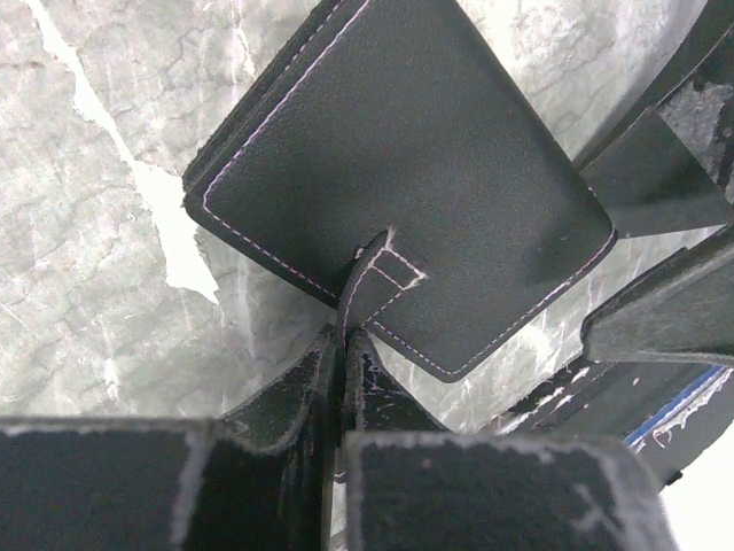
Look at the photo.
[INFO] fingertip advance needed to reach the card holder at column 383, row 149 (millimeters): 17
[INFO] hand lateral shift for the card holder at column 383, row 149 (millimeters; count right as positive): +10
